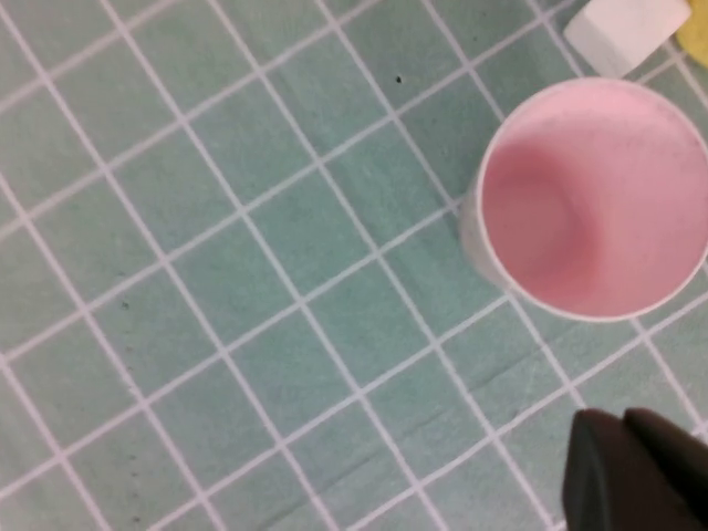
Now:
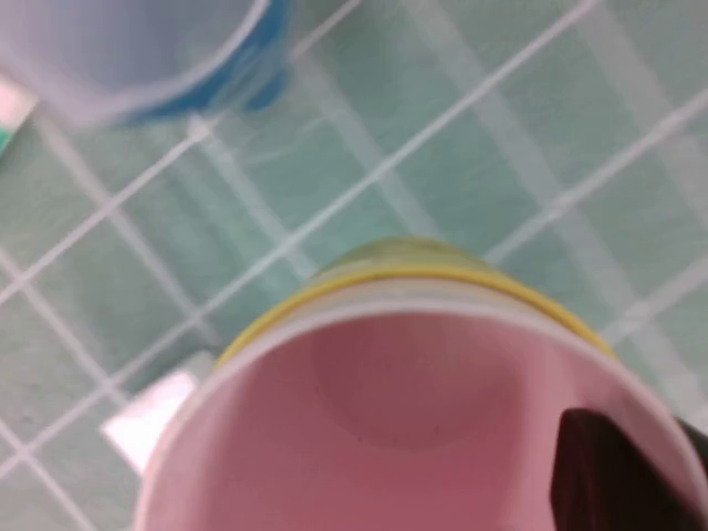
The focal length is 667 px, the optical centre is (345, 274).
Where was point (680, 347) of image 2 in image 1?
out of view
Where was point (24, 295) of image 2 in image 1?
out of view
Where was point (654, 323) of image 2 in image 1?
out of view
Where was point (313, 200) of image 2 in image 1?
out of view
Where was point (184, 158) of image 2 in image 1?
out of view
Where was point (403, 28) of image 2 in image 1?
out of view
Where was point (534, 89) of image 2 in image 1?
out of view
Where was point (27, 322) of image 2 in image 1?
out of view
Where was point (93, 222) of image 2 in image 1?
out of view
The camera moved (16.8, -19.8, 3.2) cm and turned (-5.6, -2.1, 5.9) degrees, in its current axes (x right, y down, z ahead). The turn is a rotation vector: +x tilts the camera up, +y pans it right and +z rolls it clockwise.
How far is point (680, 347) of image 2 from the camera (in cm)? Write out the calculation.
In image 1: out of view, so can't triangulate
Depth ≈ 27.2 cm
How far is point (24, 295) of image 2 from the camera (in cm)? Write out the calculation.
In image 1: out of view, so can't triangulate
Depth ≈ 26.0 cm
